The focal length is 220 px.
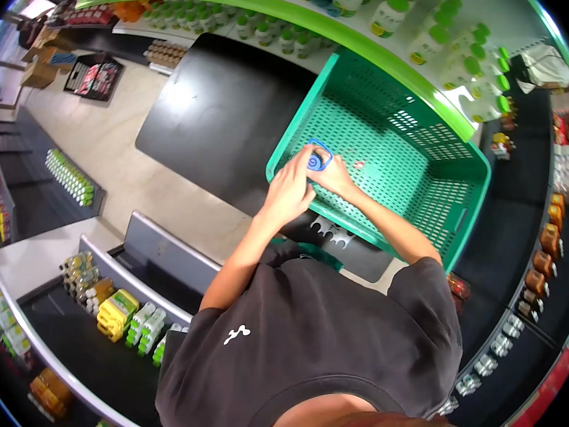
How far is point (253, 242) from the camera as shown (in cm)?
40.7

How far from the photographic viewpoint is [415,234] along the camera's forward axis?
0.397 metres

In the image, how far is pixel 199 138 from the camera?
0.740 m

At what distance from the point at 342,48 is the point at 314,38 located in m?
0.310

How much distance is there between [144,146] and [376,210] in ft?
2.856

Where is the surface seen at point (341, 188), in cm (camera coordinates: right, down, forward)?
(12.3, -5.5, 46.4)

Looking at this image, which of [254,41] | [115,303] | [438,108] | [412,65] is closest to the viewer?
[412,65]

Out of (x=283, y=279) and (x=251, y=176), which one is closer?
(x=283, y=279)

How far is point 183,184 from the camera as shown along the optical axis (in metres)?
1.334

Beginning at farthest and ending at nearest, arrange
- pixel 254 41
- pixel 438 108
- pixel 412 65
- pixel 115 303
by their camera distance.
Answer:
pixel 115 303 → pixel 254 41 → pixel 438 108 → pixel 412 65

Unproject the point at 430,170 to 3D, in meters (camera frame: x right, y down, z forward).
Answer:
(0.608, -0.174, 0.750)

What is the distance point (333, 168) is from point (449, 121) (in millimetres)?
360

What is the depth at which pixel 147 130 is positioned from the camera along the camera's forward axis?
73.5 centimetres

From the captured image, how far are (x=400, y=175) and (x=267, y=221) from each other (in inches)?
24.39

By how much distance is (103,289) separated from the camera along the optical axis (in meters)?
0.797

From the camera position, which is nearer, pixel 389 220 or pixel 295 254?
pixel 389 220

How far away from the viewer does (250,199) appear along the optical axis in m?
0.805

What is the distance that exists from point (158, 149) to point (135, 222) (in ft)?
2.988

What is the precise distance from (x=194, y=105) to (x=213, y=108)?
3.30 inches

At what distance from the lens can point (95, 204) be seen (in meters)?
1.373

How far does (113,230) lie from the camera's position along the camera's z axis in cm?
145.1

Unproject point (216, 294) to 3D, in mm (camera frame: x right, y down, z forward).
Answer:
(-132, 160, 399)

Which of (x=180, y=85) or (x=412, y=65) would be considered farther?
(x=180, y=85)
